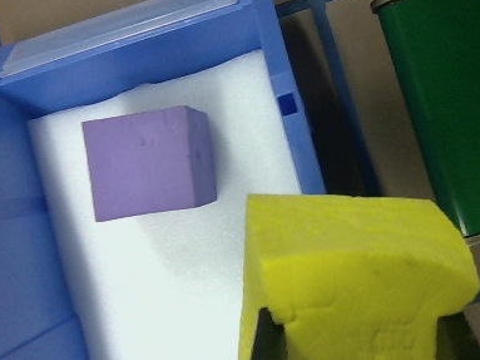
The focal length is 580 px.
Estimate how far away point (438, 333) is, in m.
0.14
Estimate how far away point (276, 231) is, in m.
0.15
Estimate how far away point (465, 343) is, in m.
0.13
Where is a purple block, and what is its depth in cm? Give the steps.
Pixel: (152, 163)
Edges: (143, 111), (158, 211)
Size in pixels = sqrt((158 - 143)^2 + (211 - 111)^2) = 101 px
Actual size ≈ 5.7 cm
Depth = focal length * actual size / size in pixels = 580 * 5.7 / 101 = 32.7 cm
